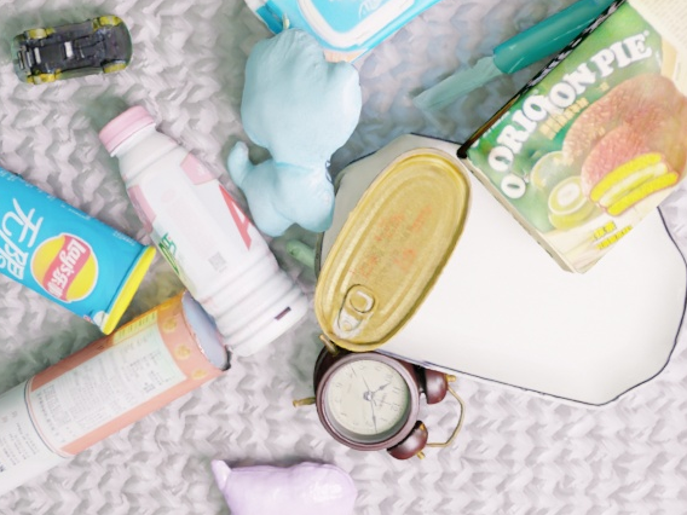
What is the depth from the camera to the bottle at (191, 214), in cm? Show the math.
Opposite edges: (116, 116), (279, 337)
Real size across the line of sight ≈ 20.1 cm
Size in the image = √((279 − 116)² + (337 − 116)²) = 275 px
Focal length ≈ 1110 px
Distance from the camera = focal length × real size ÷ size in the image = 1110 × 20.1 ÷ 275 = 81.1 cm
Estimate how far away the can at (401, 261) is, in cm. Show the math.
Opposite edges: (449, 153), (332, 342)
Real size across the line of sight ≈ 15.3 cm
Size in the image = √((449 − 332)² + (342 − 153)²) = 222 px
Distance from the camera = focal length × real size ÷ size in the image = 1110 × 15.3 ÷ 222 = 76.5 cm
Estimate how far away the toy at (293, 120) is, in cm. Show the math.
Opposite edges: (306, 31), (265, 235)
Real size across the line of sight ≈ 14.6 cm
Size in the image = √((306 − 265)² + (235 − 31)²) = 208 px
Distance from the camera = focal length × real size ÷ size in the image = 1110 × 14.6 ÷ 208 = 77.9 cm
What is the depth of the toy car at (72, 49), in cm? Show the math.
Opposite edges: (14, 59), (131, 40)
Real size across the line of sight ≈ 8.9 cm
Size in the image = √((131 − 14)² + (59 − 40)²) = 119 px
Distance from the camera = focal length × real size ÷ size in the image = 1110 × 8.9 ÷ 119 = 83.0 cm
